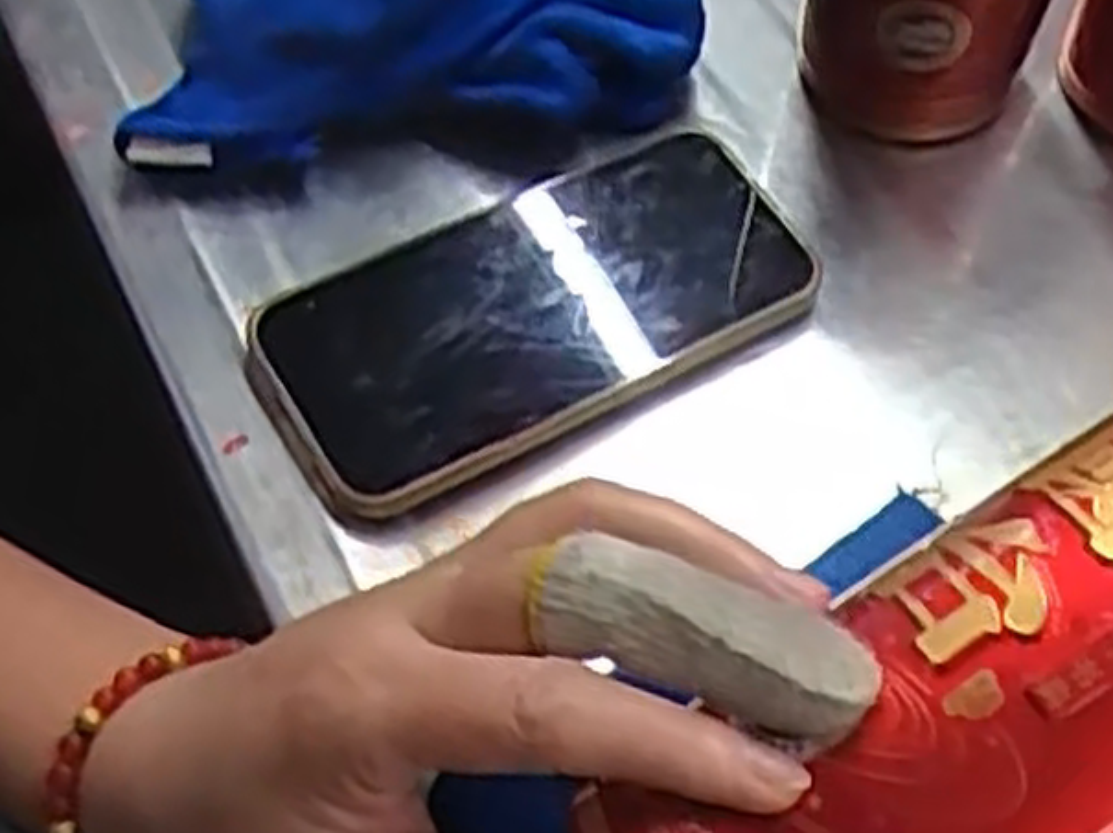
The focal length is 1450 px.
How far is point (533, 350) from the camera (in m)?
0.416
